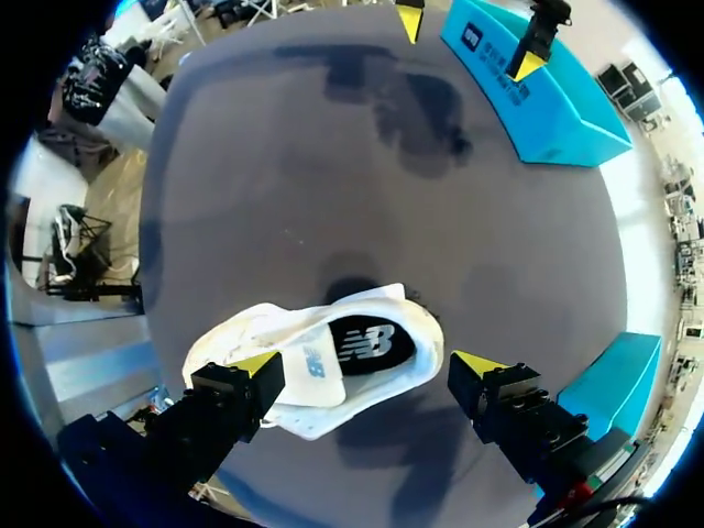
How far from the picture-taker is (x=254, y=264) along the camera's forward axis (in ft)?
0.826

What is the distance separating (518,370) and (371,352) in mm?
153

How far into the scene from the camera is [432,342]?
0.143m

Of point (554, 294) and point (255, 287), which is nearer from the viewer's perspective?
point (255, 287)

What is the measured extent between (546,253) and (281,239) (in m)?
0.372

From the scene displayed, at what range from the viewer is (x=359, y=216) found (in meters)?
0.262

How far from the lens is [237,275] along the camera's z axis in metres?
0.250

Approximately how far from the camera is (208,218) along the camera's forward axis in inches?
9.88

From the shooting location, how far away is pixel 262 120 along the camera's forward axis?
263 mm

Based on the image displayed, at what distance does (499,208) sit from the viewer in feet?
0.897

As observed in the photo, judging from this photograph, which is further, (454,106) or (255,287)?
(454,106)

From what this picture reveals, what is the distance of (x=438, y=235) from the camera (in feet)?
0.872

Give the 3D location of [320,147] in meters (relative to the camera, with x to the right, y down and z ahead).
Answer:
(-0.060, -0.158, 0.264)

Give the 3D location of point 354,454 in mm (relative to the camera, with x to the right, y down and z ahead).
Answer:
(-18, 254, 245)

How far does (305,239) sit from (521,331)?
314 mm

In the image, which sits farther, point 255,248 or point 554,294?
point 554,294

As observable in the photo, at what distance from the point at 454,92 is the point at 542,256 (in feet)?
0.983
